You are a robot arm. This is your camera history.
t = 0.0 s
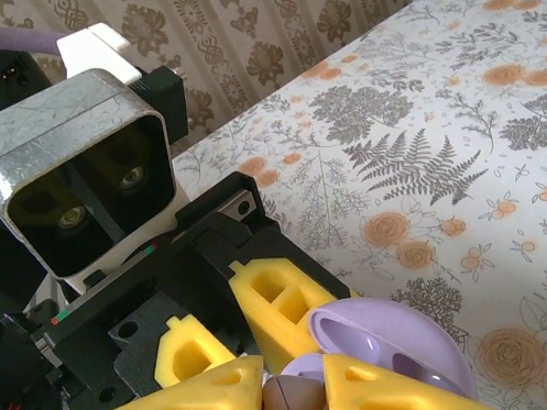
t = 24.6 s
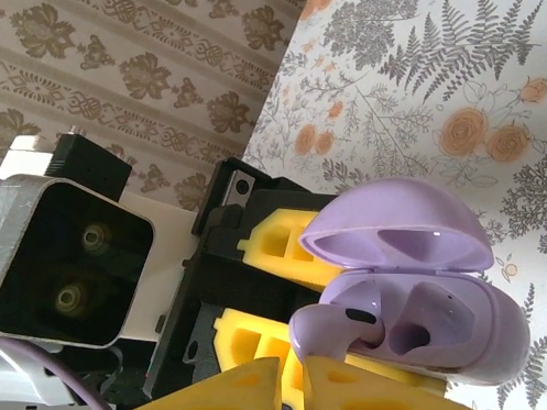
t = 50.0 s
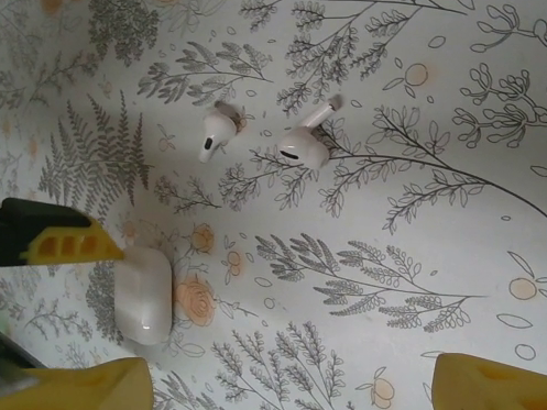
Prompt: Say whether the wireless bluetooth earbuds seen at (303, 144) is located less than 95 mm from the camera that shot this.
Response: No.

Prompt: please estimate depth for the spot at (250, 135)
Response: Approx. 223 mm.

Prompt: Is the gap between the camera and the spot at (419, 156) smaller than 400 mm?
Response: Yes.

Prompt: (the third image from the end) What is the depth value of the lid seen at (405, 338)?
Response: Approx. 101 mm.

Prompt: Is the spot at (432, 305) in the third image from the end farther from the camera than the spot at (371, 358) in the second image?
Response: Yes.

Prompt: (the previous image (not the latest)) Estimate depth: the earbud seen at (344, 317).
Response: Approx. 95 mm.

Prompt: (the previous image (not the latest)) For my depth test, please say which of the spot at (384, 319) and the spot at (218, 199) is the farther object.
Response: The spot at (218, 199).

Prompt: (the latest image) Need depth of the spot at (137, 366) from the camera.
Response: Approx. 87 mm.

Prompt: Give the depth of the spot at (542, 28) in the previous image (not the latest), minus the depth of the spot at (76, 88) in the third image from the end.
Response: 196 mm.

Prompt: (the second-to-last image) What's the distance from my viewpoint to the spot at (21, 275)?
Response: Approx. 106 mm.

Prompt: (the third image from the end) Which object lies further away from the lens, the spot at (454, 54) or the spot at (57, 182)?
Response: The spot at (454, 54).

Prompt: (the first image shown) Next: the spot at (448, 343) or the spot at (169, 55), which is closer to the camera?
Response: The spot at (448, 343).

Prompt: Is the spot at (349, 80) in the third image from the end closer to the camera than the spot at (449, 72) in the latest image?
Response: No.

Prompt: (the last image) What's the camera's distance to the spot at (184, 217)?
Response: Approx. 259 mm.

